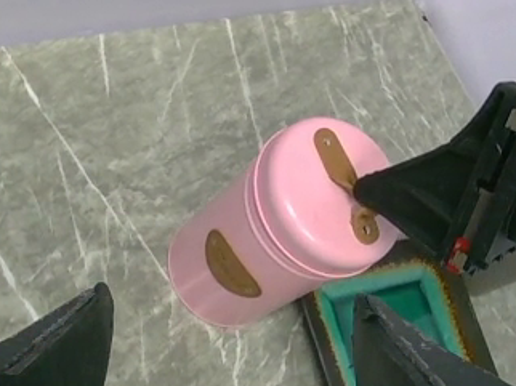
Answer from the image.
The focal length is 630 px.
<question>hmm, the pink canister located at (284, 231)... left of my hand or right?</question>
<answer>right</answer>
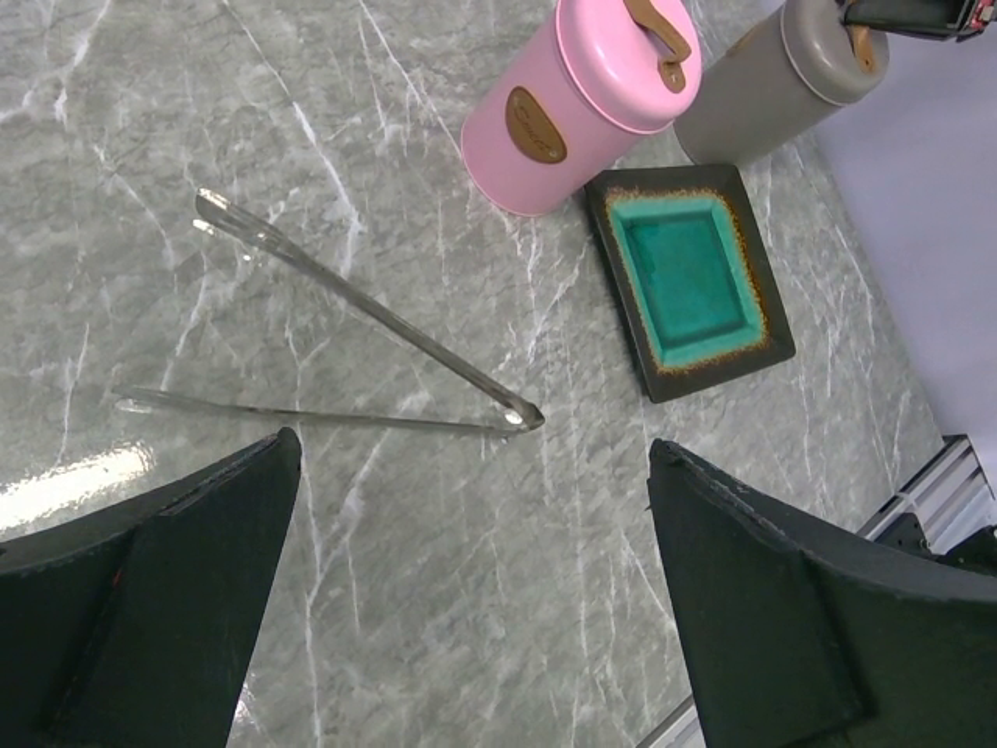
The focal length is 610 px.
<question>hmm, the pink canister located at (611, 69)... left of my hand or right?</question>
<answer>right</answer>
